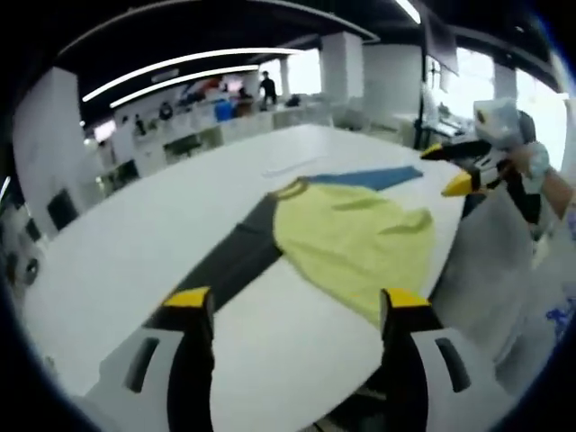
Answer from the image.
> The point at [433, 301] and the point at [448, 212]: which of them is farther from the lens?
the point at [448, 212]
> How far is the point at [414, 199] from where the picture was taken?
0.478 metres
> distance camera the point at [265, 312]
0.260 metres
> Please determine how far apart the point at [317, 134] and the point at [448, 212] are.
0.870 metres
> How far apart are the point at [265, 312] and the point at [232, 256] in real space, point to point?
0.141 metres
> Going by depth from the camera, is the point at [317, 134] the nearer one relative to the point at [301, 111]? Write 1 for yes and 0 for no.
1
